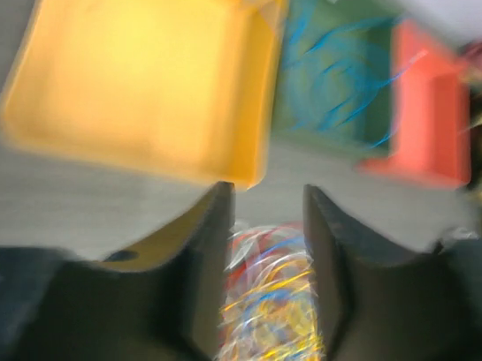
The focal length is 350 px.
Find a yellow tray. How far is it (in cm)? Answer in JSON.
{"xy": [146, 64], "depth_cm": 30.5}
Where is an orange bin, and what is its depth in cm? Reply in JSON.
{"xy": [431, 138], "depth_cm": 57.5}
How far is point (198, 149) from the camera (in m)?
0.326
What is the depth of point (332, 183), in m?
0.437
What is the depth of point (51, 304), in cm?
3.2
